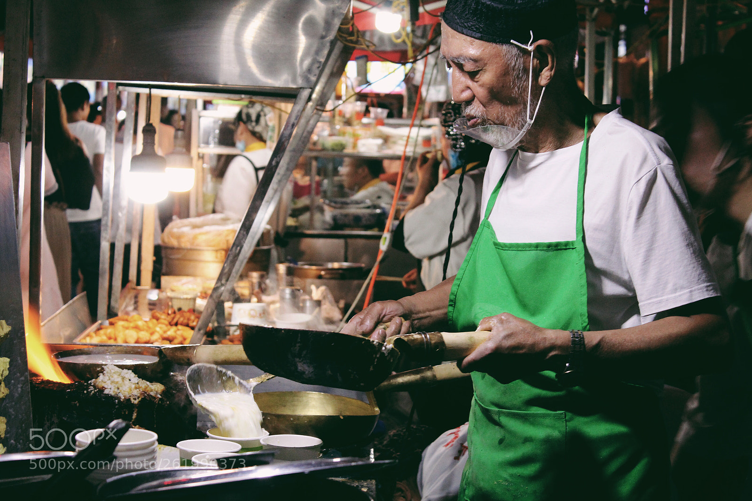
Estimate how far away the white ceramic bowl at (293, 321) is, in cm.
332.6
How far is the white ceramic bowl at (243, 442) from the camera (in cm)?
152.2
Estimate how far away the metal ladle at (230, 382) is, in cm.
171.6
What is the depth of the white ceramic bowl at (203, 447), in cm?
147.4
